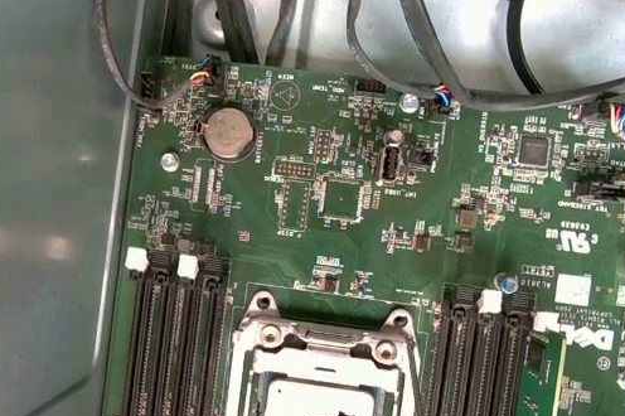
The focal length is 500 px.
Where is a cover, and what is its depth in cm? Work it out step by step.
Pixel: (319, 346)
Edge pixels: (228, 381), (418, 403)
Apparent span = sqrt((418 - 228)^2 + (403 - 381)^2) = 191 px
Physical span ≈ 7.8 cm
Depth = focal length * physical span / apparent span = 500 * 7.8 / 191 = 20.4 cm
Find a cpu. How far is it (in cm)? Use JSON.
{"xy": [306, 402], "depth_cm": 19.7}
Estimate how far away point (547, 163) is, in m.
0.199
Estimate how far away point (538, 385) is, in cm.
17.9
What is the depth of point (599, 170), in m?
0.197
